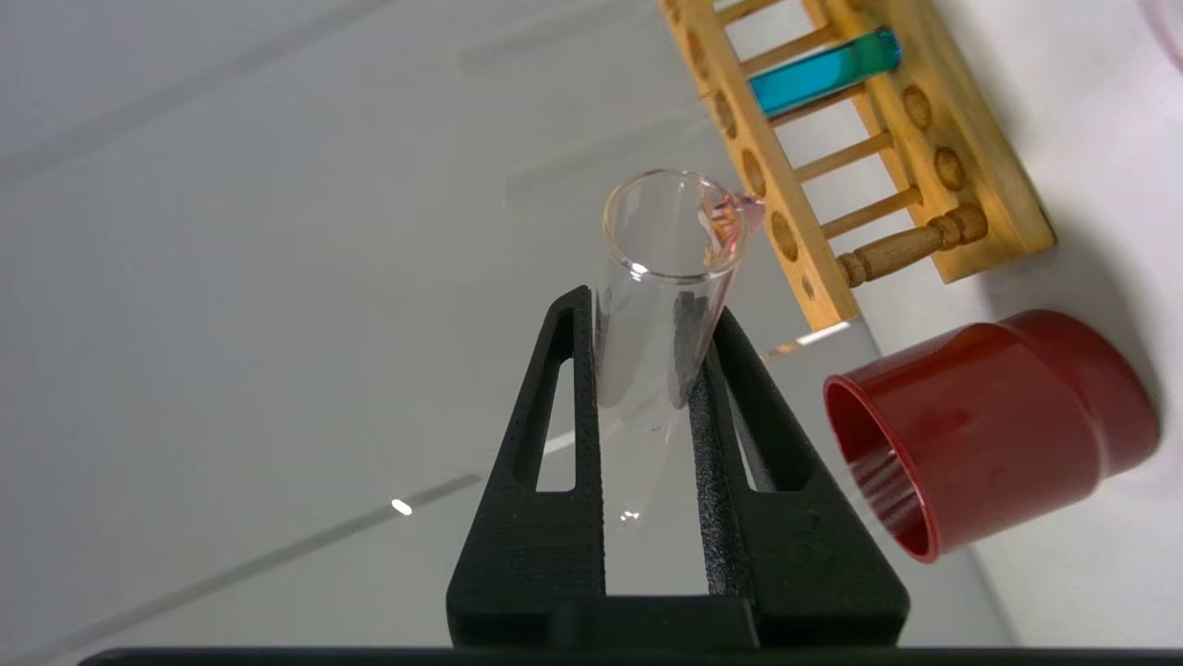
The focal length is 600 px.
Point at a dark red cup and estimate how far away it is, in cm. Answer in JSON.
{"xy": [1000, 414], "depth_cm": 21.3}
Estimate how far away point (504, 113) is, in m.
0.477
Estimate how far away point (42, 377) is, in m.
0.491
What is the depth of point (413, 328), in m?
0.466
